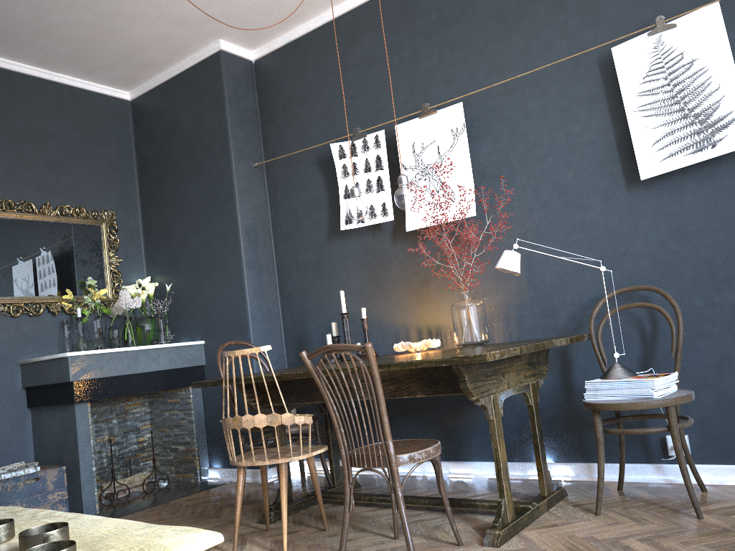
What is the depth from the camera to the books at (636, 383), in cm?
270.7
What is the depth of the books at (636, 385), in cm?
270.9
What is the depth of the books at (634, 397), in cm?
270.7
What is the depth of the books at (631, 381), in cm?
271.2
